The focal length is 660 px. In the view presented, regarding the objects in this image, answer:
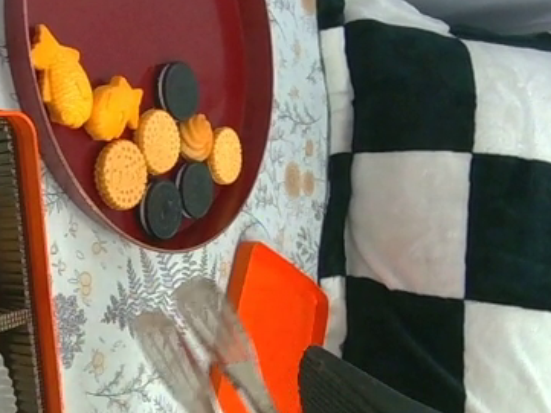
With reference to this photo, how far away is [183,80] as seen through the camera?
514mm

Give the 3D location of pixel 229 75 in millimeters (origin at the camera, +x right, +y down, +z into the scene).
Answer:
(-43, -116, 601)

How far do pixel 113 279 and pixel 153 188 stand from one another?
0.241 feet

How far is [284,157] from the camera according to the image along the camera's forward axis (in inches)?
27.84

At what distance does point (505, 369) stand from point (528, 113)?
265mm

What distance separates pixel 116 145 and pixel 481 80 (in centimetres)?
45.7

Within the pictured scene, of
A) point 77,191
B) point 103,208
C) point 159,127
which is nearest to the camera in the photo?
point 77,191

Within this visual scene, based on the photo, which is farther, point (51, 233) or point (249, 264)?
point (249, 264)

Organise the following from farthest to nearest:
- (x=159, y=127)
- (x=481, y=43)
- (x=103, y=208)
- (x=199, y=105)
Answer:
(x=481, y=43), (x=199, y=105), (x=159, y=127), (x=103, y=208)

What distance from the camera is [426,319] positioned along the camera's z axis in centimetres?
73.4

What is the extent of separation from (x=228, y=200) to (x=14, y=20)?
25.4 cm

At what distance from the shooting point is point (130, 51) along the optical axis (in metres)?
0.476

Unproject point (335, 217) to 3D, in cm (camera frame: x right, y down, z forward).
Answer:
(6.5, 1.4, 80.3)

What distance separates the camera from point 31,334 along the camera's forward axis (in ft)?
1.083

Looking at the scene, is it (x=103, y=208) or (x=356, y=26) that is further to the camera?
(x=356, y=26)

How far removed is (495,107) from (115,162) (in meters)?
0.458

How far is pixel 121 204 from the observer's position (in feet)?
1.469

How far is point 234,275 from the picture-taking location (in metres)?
0.609

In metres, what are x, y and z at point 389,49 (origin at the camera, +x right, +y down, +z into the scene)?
(0.118, -0.170, 0.778)

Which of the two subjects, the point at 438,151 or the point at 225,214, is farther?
the point at 438,151

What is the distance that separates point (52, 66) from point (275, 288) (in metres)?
0.365

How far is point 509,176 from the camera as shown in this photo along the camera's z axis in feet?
2.432

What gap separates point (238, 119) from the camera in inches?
23.88
